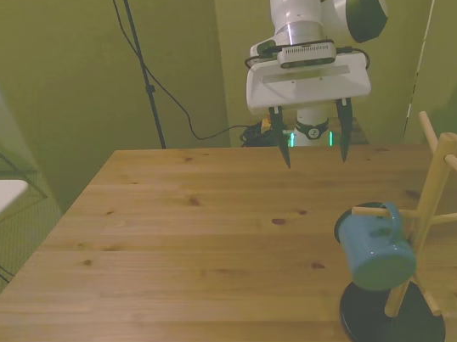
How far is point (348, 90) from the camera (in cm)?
53.0
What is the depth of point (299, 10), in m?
0.540
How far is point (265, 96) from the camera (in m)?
0.536
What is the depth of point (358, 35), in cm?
59.2
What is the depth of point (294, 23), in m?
0.533
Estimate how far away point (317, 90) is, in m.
0.532
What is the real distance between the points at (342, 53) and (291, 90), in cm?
10.4
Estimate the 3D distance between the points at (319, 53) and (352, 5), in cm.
10.5
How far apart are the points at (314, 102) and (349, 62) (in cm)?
8.3
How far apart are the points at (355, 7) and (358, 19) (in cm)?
1.9
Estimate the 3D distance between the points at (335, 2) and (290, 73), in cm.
16.7
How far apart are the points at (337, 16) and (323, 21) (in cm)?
2.8
